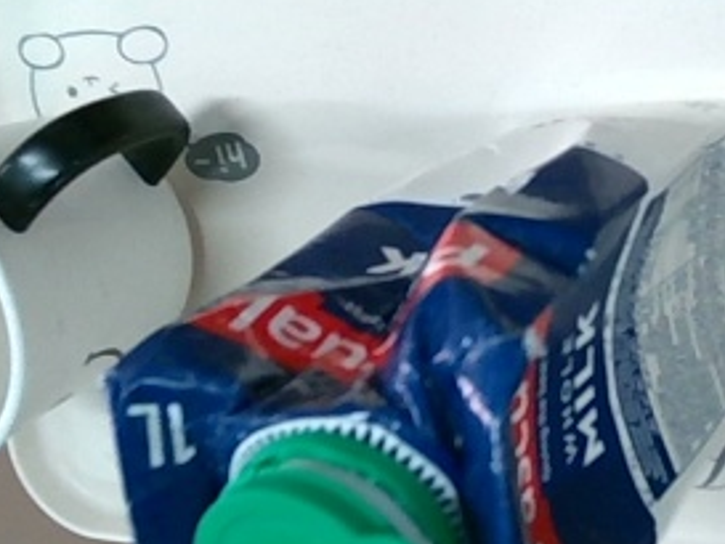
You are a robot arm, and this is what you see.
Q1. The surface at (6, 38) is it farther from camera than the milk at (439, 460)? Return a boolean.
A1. true

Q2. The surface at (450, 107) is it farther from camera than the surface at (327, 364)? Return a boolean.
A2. true

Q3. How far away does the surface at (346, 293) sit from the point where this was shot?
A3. 14 centimetres

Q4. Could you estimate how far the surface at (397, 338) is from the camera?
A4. 12 centimetres

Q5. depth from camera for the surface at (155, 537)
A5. 13 centimetres

